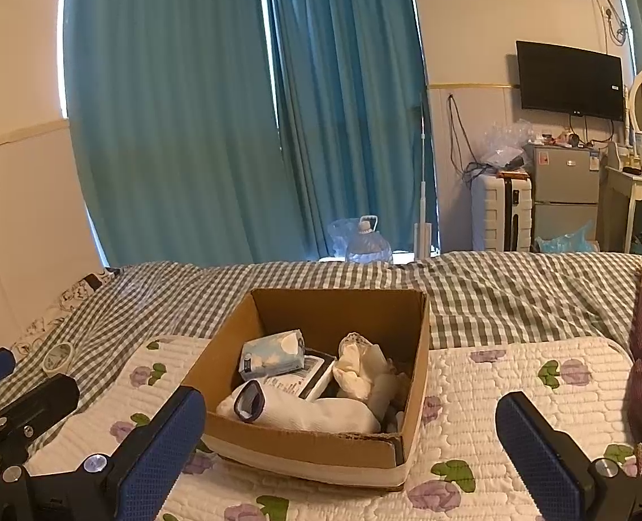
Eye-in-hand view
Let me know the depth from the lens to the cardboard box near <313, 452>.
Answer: 247 millimeters
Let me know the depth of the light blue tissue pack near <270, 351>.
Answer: 373 millimeters
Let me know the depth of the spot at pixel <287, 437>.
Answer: 244 millimeters
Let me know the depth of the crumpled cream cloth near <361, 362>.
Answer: 369 millimeters
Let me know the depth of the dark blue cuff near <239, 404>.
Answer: 289 millimeters
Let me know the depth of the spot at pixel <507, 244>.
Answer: 1630 millimeters
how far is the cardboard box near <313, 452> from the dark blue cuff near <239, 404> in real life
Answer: 83 millimeters
